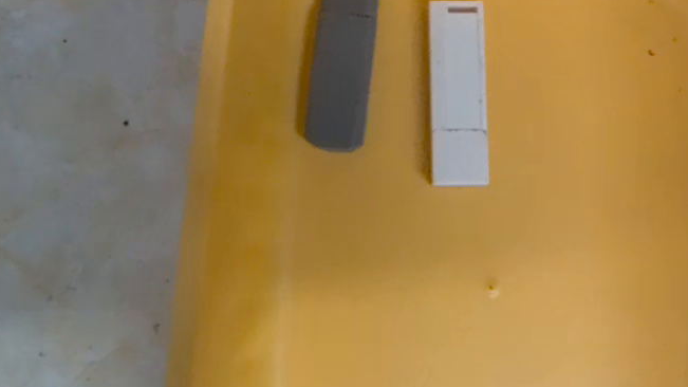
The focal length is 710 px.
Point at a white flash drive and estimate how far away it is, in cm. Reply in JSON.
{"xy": [460, 131], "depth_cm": 22.3}
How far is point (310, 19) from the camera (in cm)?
22.8
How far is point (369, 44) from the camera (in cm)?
22.6
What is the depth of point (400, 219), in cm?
22.4
